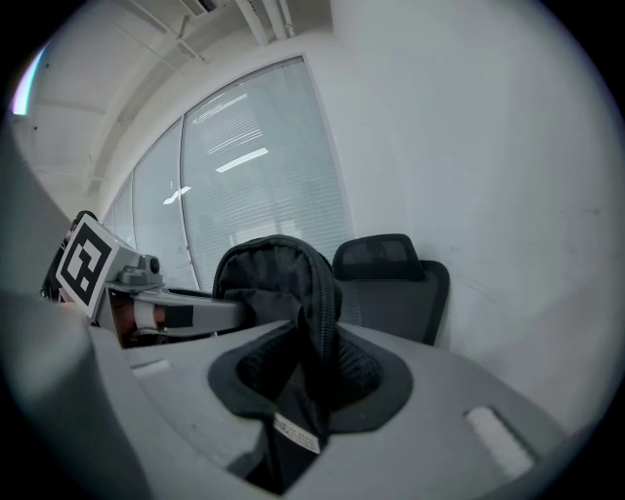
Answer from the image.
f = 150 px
The chair seen at (x=391, y=284): less than 50 in from camera? Return a boolean.

True

Calculate the distance from the chair seen at (x=391, y=284) to the spot at (x=402, y=201).

13.7 in

What's the camera depth reading for the spot at (x=431, y=145)?

14.6 in

Distance of the spot at (x=340, y=219) relative to the spot at (x=209, y=187)?

33.3 in

Now find how far the spot at (x=193, y=285) is from the spot at (x=421, y=335).

55.0 in

